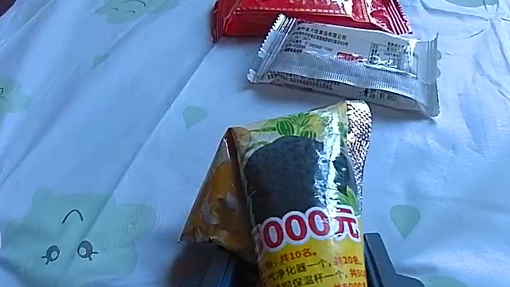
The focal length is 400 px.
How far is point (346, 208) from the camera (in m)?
0.10
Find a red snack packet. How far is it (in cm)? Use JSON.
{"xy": [309, 4], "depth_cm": 22.4}
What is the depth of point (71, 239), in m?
0.12
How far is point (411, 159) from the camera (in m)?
0.16
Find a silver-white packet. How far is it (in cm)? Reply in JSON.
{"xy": [346, 62], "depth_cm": 18.5}
